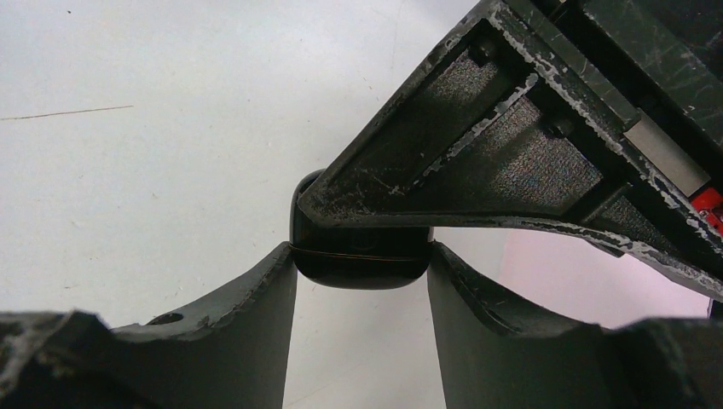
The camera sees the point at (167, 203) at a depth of 24.6 centimeters.
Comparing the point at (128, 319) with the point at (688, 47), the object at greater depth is the point at (128, 319).
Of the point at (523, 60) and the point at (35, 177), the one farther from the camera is the point at (35, 177).
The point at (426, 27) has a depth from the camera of 41.2 centimeters.
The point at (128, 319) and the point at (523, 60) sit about 27.1 centimeters from each other.
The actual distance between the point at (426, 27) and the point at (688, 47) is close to 35.7 centimeters.
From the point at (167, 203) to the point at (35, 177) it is 6.9 centimeters.
